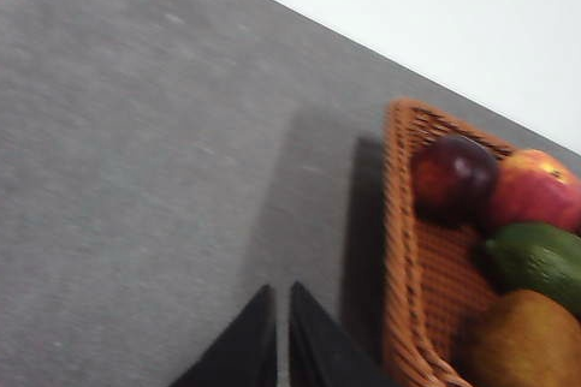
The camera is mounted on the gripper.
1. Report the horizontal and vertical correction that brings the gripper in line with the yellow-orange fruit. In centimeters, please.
Right by 11.4 centimeters and down by 10.2 centimeters.
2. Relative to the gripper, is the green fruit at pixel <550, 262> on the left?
No.
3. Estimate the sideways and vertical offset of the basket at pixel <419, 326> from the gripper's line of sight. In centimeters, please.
Right by 5.5 centimeters and down by 6.9 centimeters.
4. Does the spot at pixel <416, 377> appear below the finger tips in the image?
Yes.
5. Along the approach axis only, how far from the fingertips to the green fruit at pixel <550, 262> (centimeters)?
19.3 centimeters.
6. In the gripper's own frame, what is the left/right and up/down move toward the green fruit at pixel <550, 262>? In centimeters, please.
Right by 16.4 centimeters and down by 10.3 centimeters.
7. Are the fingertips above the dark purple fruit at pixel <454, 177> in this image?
No.
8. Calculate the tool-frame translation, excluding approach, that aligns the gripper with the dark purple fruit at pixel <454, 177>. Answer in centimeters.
Right by 11.5 centimeters and down by 6.4 centimeters.
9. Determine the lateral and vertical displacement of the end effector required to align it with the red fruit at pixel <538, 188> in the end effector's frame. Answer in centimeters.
Right by 17.6 centimeters and down by 7.5 centimeters.
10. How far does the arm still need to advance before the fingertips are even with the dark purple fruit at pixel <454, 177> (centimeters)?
24.1 centimeters.
